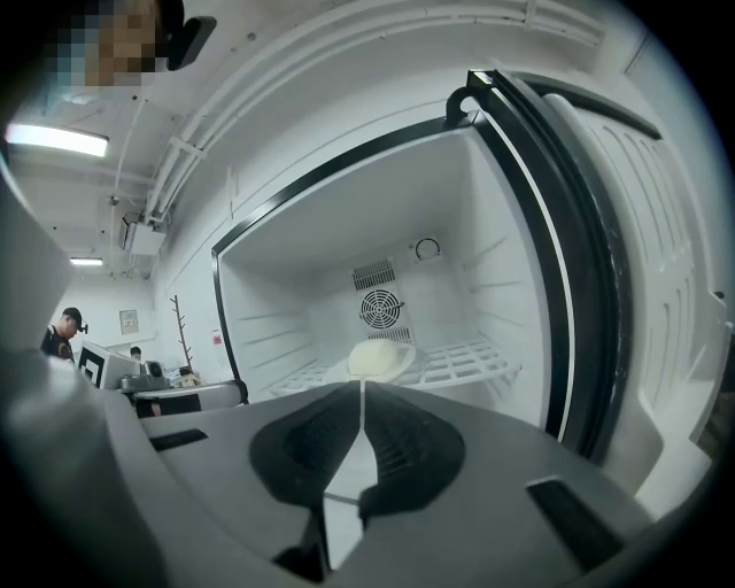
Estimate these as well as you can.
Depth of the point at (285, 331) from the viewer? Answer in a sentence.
The z-distance from the camera to the point at (285, 331) is 32.3cm.

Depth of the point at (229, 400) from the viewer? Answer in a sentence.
The z-distance from the camera to the point at (229, 400) is 13.2cm.

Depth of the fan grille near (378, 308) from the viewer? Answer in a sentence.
The z-distance from the camera to the fan grille near (378, 308) is 34.6cm.

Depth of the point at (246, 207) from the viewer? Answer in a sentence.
The z-distance from the camera to the point at (246, 207) is 112.5cm.

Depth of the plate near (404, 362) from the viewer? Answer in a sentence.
The z-distance from the camera to the plate near (404, 362) is 21.8cm.

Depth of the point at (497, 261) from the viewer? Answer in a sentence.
The z-distance from the camera to the point at (497, 261) is 15.0cm.

